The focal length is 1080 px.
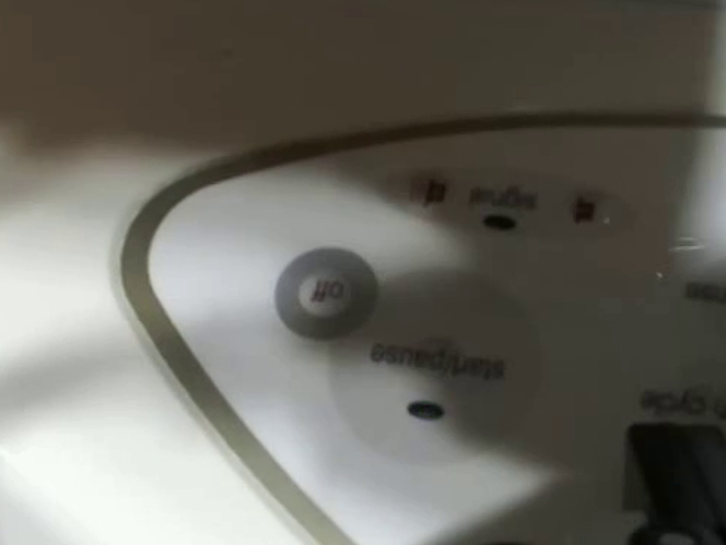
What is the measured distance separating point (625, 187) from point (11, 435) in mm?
121

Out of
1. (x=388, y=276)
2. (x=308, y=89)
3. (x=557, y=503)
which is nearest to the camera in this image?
(x=557, y=503)

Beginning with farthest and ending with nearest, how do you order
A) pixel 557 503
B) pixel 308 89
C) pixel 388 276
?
pixel 308 89
pixel 388 276
pixel 557 503

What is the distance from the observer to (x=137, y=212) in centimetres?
21.4

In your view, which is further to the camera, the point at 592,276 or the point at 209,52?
the point at 209,52

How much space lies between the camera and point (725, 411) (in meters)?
0.177

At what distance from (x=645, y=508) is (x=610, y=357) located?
4.8 centimetres

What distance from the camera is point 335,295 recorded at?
7.87 inches

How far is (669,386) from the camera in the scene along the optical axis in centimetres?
18.1

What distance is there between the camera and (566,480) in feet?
0.579

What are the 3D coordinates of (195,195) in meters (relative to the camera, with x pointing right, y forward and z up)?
(-0.032, 0.215, 0.014)

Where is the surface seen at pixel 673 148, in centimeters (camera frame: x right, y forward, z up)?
(6.0, 20.6, 2.4)

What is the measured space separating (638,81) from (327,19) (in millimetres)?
68

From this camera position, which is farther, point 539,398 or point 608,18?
point 608,18

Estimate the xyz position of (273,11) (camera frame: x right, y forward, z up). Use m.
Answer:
(-0.019, 0.242, 0.056)

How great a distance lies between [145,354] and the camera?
0.654 feet

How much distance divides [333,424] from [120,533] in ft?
0.135

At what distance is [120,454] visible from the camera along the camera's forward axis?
0.632ft

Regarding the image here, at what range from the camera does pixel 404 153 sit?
21.4 centimetres

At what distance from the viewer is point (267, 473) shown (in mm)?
186

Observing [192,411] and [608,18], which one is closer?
[192,411]

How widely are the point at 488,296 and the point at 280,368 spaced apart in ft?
0.129

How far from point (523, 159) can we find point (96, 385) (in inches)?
3.53
